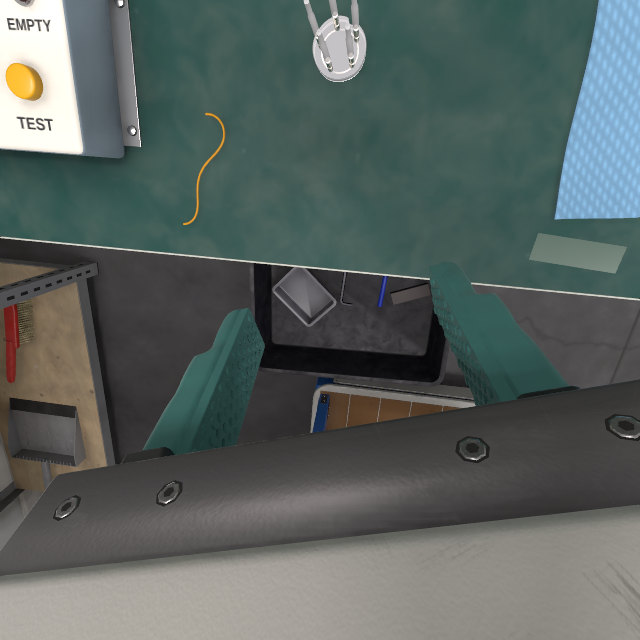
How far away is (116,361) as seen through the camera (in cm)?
129.8

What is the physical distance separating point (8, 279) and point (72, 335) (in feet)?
0.779

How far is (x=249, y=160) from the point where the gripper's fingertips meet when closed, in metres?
0.212

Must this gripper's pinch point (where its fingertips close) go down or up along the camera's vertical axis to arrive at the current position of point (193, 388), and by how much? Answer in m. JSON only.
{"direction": "down", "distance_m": 0.025}

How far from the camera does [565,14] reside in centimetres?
25.4

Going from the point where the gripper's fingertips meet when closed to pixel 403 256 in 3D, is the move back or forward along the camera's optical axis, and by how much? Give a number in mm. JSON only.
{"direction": "forward", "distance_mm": 170}

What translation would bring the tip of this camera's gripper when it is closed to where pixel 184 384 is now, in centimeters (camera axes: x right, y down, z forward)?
(-5.1, 2.5, -3.6)

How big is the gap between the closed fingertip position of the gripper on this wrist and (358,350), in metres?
1.034

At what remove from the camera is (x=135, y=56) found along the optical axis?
29.2 cm

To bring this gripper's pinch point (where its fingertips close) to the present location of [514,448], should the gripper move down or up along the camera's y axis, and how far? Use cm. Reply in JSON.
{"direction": "down", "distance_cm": 2.3}

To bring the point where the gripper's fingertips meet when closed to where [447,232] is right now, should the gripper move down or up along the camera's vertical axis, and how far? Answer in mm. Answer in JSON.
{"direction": "up", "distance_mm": 68}

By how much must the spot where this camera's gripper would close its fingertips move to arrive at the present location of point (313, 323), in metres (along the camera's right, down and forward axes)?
(-0.028, 0.015, 0.954)

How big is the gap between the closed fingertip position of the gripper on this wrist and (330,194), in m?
0.187

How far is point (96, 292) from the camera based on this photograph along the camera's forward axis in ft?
3.977

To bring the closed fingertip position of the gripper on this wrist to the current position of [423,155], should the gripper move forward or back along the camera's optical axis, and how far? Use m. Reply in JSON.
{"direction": "forward", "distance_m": 0.141}

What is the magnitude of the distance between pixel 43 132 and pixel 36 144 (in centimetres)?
1.1

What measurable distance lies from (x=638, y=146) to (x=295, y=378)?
1067mm

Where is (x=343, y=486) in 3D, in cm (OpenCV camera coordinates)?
(0.4, 2.5, 5.6)

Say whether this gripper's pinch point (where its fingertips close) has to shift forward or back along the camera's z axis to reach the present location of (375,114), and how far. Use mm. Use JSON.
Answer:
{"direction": "forward", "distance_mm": 135}

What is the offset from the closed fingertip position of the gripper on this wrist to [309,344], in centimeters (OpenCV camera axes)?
(-4.2, 8.2, 103.5)
